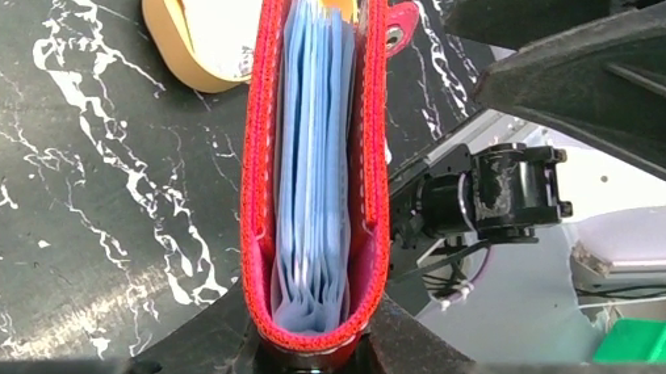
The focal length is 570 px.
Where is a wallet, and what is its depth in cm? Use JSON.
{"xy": [315, 239], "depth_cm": 8.6}
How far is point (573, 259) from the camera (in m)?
0.801
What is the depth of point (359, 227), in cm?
8.8
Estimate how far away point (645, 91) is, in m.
0.165
